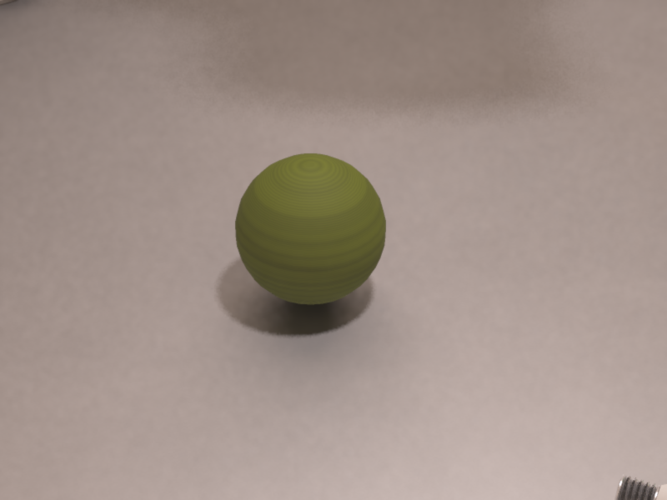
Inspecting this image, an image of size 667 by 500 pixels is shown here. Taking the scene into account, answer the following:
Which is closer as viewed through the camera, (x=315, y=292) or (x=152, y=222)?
(x=315, y=292)

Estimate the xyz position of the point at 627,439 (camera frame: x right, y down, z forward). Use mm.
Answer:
(99, 64, 453)

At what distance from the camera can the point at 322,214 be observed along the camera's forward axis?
0.476 metres

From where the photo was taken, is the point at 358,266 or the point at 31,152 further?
the point at 31,152

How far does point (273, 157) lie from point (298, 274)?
0.129m

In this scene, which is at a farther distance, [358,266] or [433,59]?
[433,59]

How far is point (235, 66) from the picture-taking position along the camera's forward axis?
67.0cm

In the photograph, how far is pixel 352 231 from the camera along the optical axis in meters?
0.480

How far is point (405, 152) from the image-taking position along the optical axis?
0.604 m

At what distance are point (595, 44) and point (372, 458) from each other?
0.327 m

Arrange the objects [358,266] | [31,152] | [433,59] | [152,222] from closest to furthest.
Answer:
[358,266] < [152,222] < [31,152] < [433,59]

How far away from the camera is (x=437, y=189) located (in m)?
0.579

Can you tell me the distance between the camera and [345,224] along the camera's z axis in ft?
1.570

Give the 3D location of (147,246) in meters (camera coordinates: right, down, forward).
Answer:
(-0.076, -0.002, 0.543)

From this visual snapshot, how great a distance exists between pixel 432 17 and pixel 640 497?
1.210ft

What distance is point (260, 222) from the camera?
0.482 m

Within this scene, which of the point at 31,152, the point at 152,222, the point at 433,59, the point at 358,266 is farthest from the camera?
the point at 433,59

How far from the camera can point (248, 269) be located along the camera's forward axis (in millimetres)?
497

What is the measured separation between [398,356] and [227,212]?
115mm

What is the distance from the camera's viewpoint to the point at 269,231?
480 mm

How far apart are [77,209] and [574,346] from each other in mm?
216

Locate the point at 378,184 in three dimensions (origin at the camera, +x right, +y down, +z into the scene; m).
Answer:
(0.019, -0.028, 0.582)

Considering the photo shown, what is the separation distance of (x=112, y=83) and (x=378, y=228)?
21.9cm
